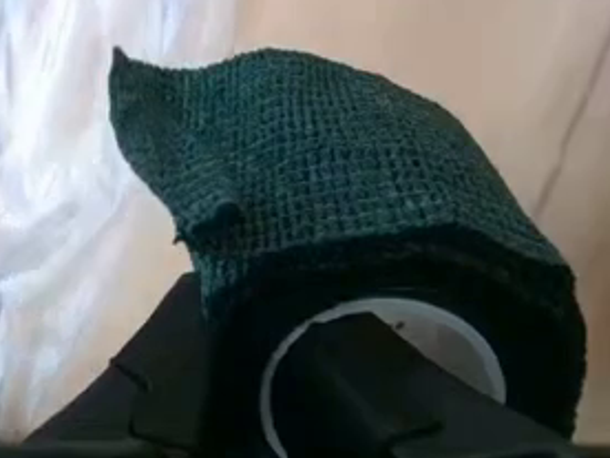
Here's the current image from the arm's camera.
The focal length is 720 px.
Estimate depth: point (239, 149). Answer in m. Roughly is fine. Close to 0.10 m.
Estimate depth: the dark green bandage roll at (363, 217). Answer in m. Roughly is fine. Close to 0.09 m.
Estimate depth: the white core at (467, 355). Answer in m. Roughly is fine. Close to 0.10 m.
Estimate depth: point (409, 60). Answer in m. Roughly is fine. Close to 0.19 m.
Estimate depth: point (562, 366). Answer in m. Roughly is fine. Close to 0.11 m.
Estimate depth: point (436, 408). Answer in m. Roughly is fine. Close to 0.07 m.
